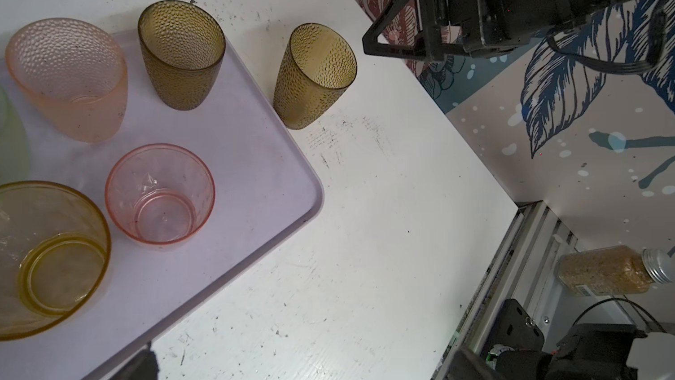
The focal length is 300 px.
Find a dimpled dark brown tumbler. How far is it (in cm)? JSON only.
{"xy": [183, 45], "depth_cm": 32.1}
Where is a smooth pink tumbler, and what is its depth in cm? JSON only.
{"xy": [159, 191], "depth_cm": 29.1}
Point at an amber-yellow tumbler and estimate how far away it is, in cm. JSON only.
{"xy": [312, 55], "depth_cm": 35.2}
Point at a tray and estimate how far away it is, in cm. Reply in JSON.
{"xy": [37, 371], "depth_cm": 22.3}
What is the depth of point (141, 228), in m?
0.28
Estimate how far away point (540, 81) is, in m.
0.45
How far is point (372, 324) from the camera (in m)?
0.34
